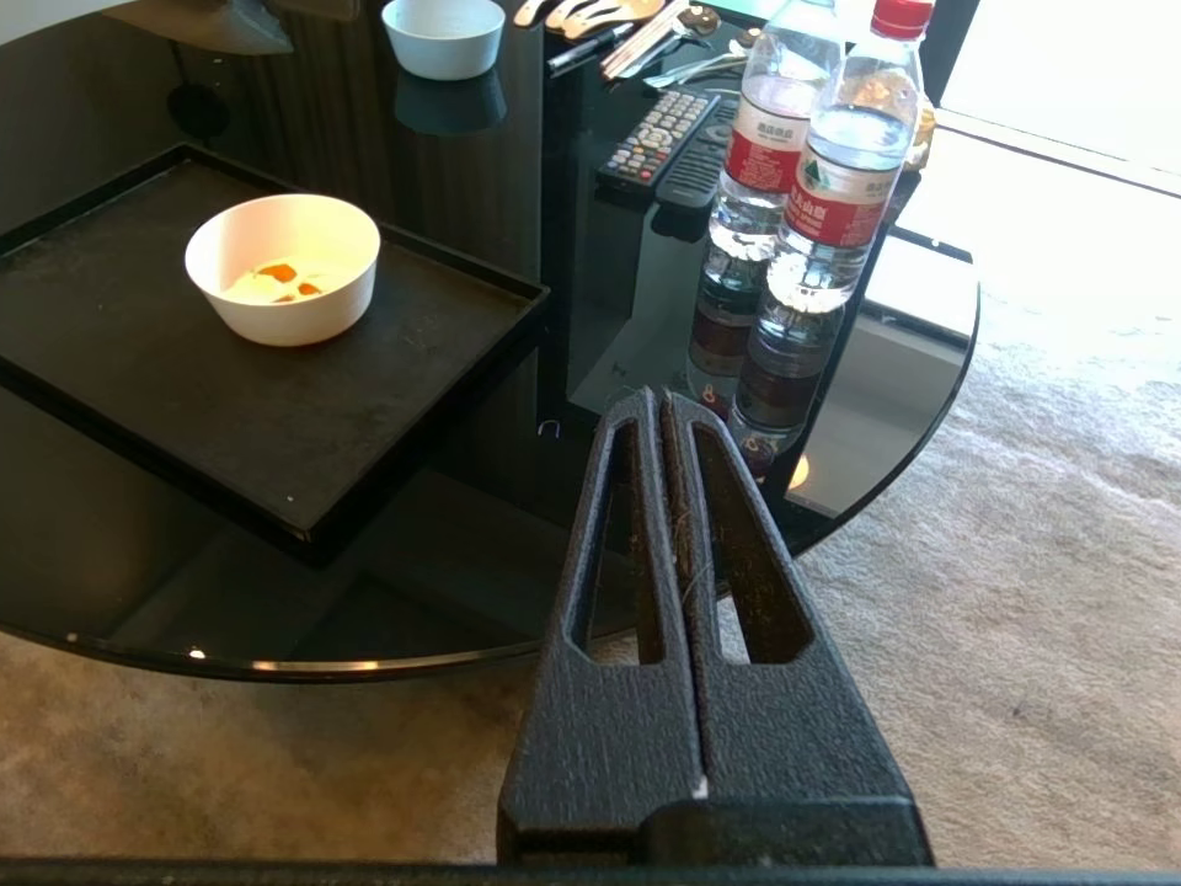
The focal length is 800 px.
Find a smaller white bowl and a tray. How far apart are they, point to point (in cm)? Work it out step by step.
Smaller white bowl: pixel (443, 47), depth ≈ 75.4 cm
Tray: pixel (284, 432), depth ≈ 46.1 cm
Difference across the image ≈ 37.6 cm
Depth difference = 75.4 - 46.1 = 29.3 cm
Straight-line distance = √(difference across the image² + depth difference²) = √(37.6² + 29.3²) = 47.7 cm
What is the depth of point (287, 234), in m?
0.540
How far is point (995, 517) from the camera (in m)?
1.007
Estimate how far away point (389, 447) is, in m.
0.448
